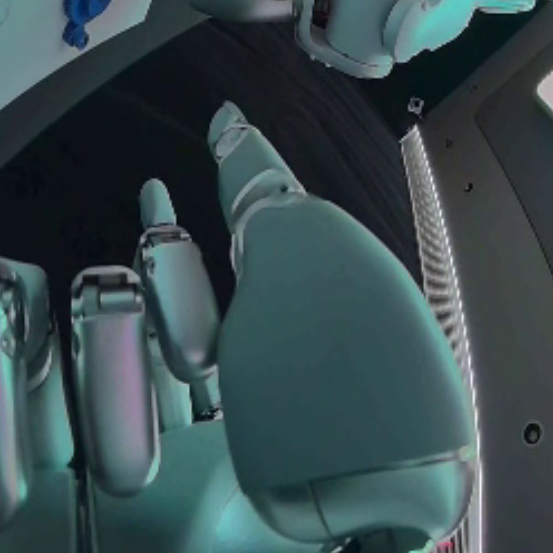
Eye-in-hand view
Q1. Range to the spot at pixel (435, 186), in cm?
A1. 229.7

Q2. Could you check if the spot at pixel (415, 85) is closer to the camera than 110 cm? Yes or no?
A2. no

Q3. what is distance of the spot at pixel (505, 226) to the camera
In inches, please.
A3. 63.1

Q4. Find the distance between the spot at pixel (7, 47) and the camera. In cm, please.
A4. 14.7

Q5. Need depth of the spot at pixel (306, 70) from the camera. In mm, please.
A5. 1793

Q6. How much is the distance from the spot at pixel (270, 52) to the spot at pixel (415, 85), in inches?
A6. 72.7

